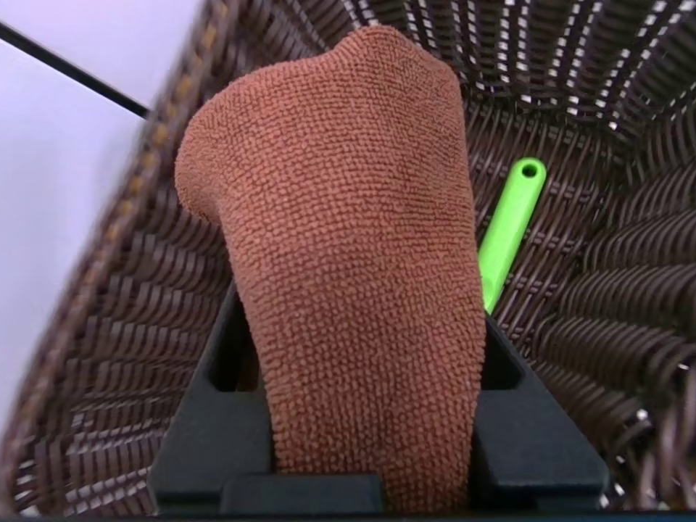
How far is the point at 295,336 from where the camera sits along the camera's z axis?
72 mm

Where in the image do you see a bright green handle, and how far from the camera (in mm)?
(508,225), 208 mm

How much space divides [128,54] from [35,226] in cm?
6.9

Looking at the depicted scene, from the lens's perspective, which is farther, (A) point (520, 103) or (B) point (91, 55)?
(A) point (520, 103)

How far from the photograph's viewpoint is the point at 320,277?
0.07m

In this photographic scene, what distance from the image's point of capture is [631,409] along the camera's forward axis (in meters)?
0.13

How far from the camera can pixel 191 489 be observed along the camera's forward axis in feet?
0.21

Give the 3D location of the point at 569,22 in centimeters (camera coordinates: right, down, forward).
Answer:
(8.1, -8.8, 17.9)

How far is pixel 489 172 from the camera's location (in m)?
0.23

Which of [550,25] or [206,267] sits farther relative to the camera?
[206,267]

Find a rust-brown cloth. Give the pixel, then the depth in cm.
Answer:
(338, 218), 7.1 cm

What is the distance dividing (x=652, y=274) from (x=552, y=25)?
0.325 ft

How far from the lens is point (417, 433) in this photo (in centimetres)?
7.5

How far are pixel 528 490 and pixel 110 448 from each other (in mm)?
206

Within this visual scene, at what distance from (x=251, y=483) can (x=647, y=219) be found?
0.568ft

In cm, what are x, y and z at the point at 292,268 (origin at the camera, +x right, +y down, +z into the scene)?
(-0.9, 0.1, 7.1)

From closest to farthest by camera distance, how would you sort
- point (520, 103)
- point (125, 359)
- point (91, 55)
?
point (91, 55), point (125, 359), point (520, 103)

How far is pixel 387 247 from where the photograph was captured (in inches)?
2.86

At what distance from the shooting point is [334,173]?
71 millimetres
